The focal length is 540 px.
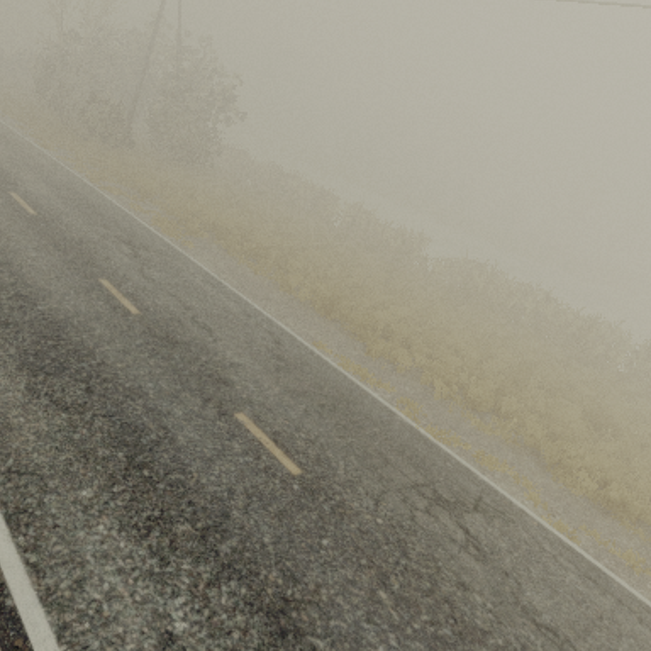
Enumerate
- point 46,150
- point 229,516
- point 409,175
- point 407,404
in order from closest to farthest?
1. point 229,516
2. point 407,404
3. point 46,150
4. point 409,175

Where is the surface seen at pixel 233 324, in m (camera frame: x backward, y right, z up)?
(-11.79, -2.03, 0.02)

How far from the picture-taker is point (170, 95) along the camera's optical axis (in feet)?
91.7

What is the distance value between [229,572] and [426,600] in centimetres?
229

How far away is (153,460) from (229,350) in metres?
3.88

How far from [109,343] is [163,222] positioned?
383 inches

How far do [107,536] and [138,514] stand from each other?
44 cm

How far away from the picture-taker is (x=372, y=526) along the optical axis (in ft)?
23.2

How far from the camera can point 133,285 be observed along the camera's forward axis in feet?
38.5

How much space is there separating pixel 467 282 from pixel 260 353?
14.8 meters

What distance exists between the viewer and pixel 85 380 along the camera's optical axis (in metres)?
7.89

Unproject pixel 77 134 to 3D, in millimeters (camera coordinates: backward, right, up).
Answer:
(-27180, -12627, 9684)

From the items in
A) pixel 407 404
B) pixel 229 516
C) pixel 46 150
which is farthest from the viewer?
pixel 46 150

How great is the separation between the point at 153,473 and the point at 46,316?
4.26 m

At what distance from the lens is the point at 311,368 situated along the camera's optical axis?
36.6 ft

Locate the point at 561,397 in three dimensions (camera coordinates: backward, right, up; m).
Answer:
(-15.42, 6.62, -2.02)

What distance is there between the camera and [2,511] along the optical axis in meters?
5.44

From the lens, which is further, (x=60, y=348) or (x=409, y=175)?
(x=409, y=175)

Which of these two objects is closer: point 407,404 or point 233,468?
point 233,468

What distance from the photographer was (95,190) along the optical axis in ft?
61.5

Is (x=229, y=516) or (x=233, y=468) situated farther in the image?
(x=233, y=468)

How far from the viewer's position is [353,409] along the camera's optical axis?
10.1 meters
